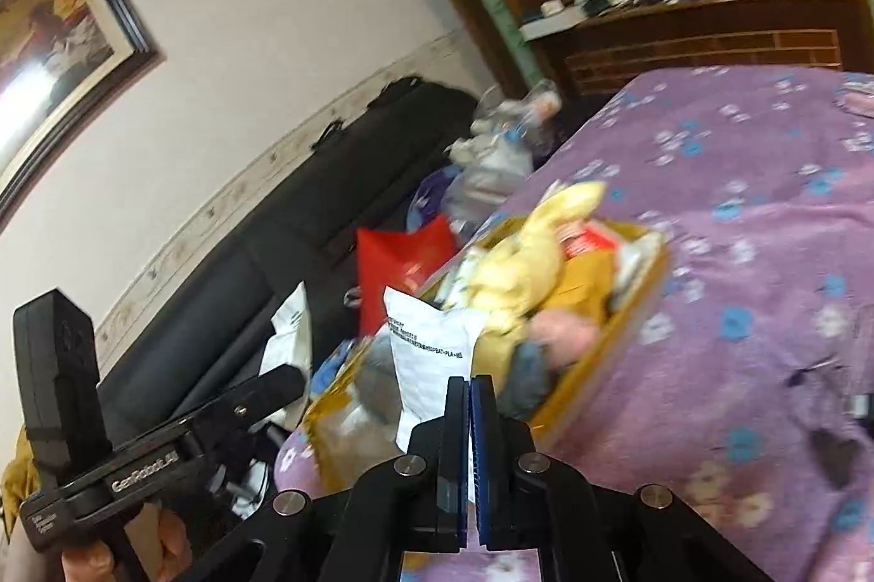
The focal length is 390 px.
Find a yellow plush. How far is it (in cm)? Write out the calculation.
Position in the image: (510, 281)
Edges: (486, 254), (553, 289)
Size in pixels = sqrt((553 - 486)^2 + (289 - 254)^2) = 76 px
True size ≈ 4.9 cm
Distance = focal length * true size / size in pixels = 390 * 4.9 / 76 = 25.1 cm
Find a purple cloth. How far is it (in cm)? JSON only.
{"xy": [795, 209], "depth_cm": 23.7}
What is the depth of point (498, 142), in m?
1.130
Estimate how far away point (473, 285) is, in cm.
25.8
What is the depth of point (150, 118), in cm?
89.9
